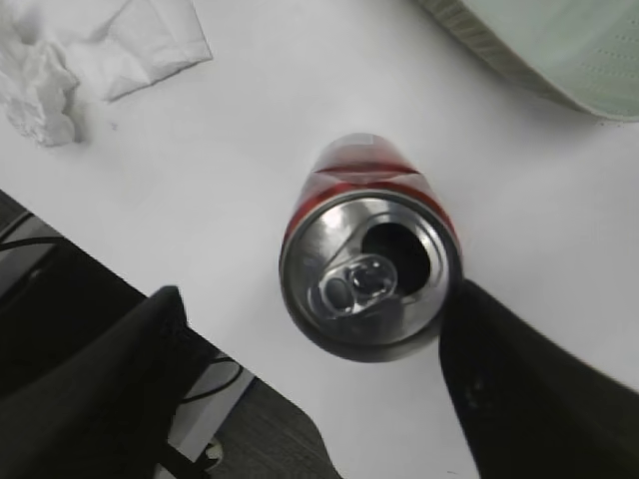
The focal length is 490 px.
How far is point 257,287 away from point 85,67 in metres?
0.155

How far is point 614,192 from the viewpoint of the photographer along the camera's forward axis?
0.265 meters

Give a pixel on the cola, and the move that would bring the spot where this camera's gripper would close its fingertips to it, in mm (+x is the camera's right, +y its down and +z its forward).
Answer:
(369,268), offset (14, -12, 13)

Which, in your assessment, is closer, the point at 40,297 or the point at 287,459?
the point at 40,297

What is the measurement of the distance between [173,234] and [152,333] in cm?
20.5

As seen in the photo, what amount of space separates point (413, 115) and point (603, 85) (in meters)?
0.088

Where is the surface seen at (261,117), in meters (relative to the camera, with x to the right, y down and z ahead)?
(-0.034, -0.058, 0.271)

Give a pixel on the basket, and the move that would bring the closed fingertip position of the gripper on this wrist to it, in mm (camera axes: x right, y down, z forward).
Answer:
[560,40], offset (120, -116, 126)

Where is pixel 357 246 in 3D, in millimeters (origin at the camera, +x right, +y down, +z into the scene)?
(10, 7, 137)

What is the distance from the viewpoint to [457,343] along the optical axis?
11.0 centimetres

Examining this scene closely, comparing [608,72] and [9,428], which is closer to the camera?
[9,428]

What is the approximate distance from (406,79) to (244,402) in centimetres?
118.1

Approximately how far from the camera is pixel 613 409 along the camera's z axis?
0.068m

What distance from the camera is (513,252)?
279 mm

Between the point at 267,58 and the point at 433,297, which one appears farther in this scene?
the point at 267,58

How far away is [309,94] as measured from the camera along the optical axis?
0.872 feet

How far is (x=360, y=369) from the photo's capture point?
307 millimetres

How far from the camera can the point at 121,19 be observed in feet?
0.839

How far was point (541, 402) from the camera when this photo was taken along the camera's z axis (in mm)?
74
